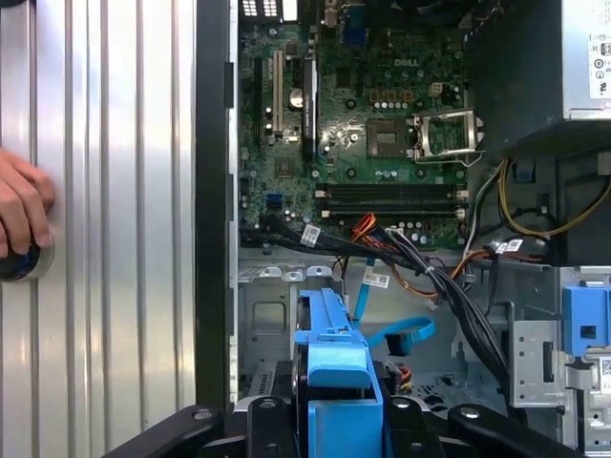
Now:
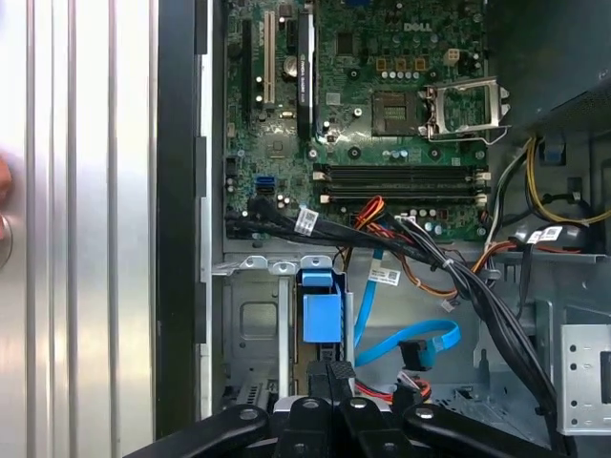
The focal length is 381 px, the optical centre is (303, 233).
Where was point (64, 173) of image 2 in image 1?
[98, 189]
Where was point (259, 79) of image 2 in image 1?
[268, 110]
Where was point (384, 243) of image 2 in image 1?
[375, 253]
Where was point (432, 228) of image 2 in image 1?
[418, 238]
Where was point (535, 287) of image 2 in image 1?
[502, 290]
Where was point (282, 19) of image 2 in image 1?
[288, 57]
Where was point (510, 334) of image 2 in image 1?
[478, 329]
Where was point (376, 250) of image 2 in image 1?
[369, 258]
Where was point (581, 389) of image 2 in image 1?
[528, 371]
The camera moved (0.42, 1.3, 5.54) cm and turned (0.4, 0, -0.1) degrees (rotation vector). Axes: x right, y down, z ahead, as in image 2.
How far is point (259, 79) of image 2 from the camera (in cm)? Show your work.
Match in image 1: (268, 110)
Lens distortion: small
Without the rotation = (268, 110) rotated by (-0.4, 0, 0.1) degrees = (268, 113)
Shift in y = 113 - 79 = 34 px
Pixels from centre = 113 - 233 = -120 px
Depth = (focal length × move down - pixels from centre × move ahead) / shift = (381 × 1.3 - (-120) × 5.54) / 34 = (495.3 - (-664.8)) / 34 = 1160.1 / 34 = 34.1 cm
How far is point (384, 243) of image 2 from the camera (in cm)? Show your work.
Match in image 1: (375, 253)
Lens distortion: small
Without the rotation = (375, 253) rotated by (-0.4, 0, 0.1) degrees = (375, 256)
Shift in y = 256 - 243 = 13 px
Pixels from centre = 256 - 233 = 23 px
Depth = (focal length × move down - pixels from centre × move ahead) / shift = (381 × 1.3 - 23 × 5.54) / 13 = (495.3 - 127.42) / 13 = 367.88 / 13 = 28.3 cm
